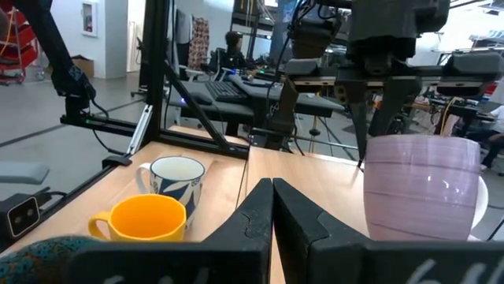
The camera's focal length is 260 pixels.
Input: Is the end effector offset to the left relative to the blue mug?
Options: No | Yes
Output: No
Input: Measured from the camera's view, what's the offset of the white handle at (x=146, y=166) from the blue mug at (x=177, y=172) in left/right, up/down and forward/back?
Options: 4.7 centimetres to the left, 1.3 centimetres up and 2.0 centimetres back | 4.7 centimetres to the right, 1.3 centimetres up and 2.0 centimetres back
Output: 4.7 centimetres to the left, 1.3 centimetres up and 2.0 centimetres back
